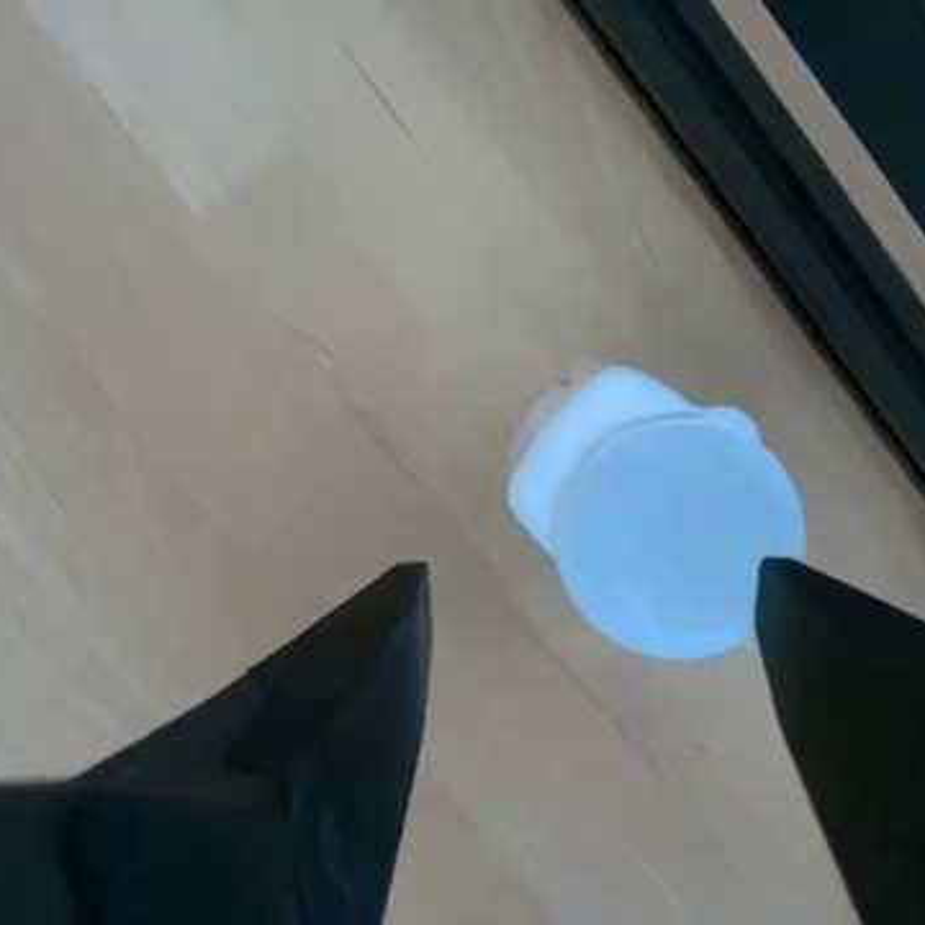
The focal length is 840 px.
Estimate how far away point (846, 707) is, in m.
0.08
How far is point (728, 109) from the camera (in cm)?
18.0
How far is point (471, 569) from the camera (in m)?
0.21
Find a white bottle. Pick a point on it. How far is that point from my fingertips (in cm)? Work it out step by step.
Where the fingertips would meet: at (600, 598), depth ≈ 10.9 cm
White bottle: at (653, 497), depth ≈ 12.7 cm
Forward = object depth − fingertip depth = 12.7 − 10.9 = 1.8 cm
Right of the fingertips ≈ 1.0 cm
Down from the fingertips ≈ -1.2 cm
Total distance = √(forward² + right² + down²) = √(1.8² + 1.0² + (-1.2)²) = 2.4 cm
